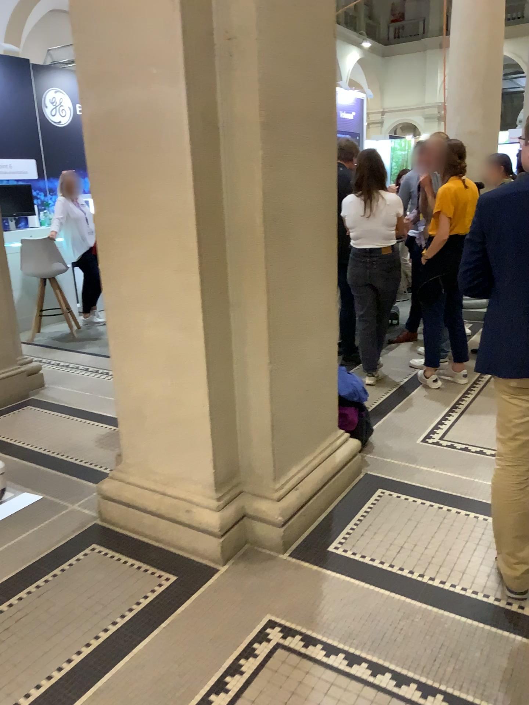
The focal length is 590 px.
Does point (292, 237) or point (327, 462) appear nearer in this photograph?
point (292, 237)

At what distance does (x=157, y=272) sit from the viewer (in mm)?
2314

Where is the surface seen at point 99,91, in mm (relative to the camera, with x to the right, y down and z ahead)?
(-634, -990, 2238)

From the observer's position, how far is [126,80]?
216 centimetres

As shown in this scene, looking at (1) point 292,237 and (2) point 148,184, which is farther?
(1) point 292,237

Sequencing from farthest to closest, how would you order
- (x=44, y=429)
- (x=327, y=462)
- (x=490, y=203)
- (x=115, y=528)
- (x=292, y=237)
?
(x=44, y=429), (x=327, y=462), (x=115, y=528), (x=292, y=237), (x=490, y=203)

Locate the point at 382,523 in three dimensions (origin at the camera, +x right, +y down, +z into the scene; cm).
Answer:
(53, 77, 263)

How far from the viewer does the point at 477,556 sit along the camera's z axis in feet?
7.77

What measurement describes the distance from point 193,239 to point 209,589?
1.33 m

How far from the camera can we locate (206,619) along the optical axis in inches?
82.2

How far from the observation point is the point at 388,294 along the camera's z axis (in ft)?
14.3

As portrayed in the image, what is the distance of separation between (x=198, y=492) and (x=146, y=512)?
0.95 feet

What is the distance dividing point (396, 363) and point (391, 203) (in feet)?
4.72

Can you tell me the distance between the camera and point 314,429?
282 centimetres

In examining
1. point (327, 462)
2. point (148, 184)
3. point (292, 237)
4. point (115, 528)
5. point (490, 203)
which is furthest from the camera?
point (327, 462)

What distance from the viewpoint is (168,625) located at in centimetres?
207

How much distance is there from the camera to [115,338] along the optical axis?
8.33ft

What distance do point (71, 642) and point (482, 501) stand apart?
188cm

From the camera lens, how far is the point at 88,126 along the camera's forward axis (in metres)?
2.30

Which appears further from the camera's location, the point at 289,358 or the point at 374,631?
the point at 289,358

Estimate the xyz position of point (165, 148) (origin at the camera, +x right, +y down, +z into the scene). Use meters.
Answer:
(-0.37, -0.74, 2.15)

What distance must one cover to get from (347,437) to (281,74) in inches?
71.0

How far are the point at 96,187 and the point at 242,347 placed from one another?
0.87 metres
